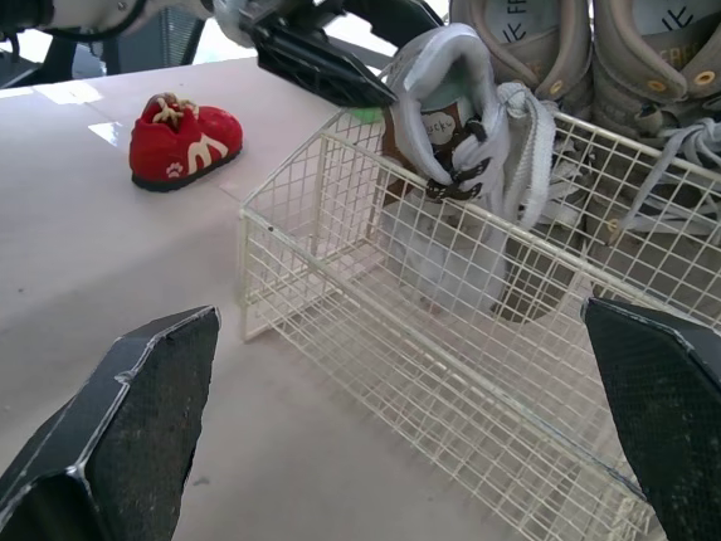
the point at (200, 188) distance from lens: 19 inches.
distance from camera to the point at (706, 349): 3 inches.
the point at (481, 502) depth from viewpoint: 11 inches.
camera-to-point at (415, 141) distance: 10 inches.
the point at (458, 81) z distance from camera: 9 inches.
